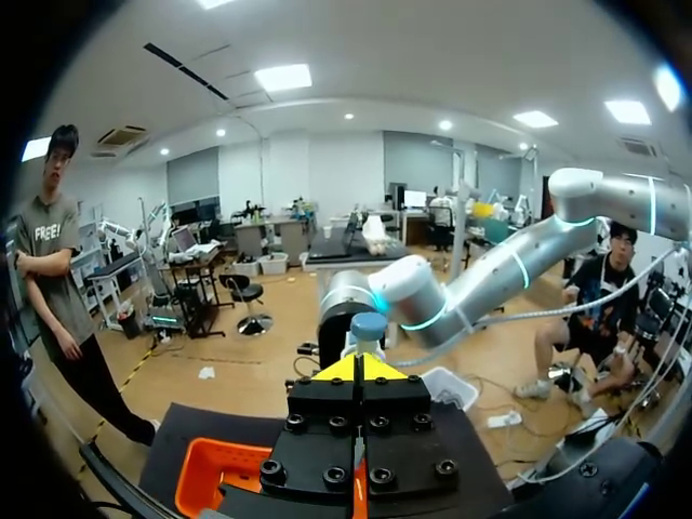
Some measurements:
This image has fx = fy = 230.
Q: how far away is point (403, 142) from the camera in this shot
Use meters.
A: roughly 4.451 m
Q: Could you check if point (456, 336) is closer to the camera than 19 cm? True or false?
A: false
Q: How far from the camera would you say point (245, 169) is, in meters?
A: roughly 4.265 m
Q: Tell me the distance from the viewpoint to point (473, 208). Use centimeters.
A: roughly 441.1 cm
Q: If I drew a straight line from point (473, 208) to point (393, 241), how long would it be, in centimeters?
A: roughly 374.6 cm
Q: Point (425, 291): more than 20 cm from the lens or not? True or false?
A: true
